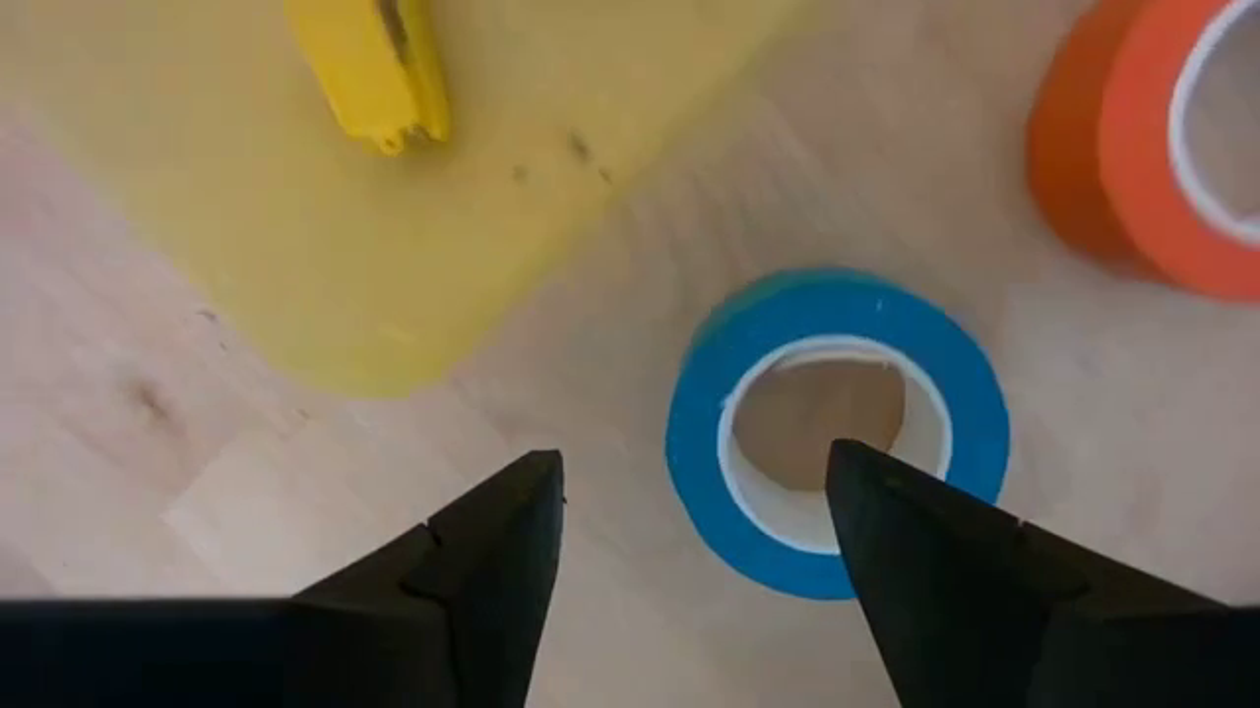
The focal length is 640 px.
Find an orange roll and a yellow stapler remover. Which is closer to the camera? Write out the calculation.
Orange roll: at (1154, 136), depth ≈ 9.6 cm
Yellow stapler remover: at (375, 71), depth ≈ 11.6 cm
Compare the depths: 9.6 < 11.6
Closer: orange roll
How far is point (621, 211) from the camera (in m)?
0.135
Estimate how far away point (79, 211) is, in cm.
15.7
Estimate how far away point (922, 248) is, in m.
0.127
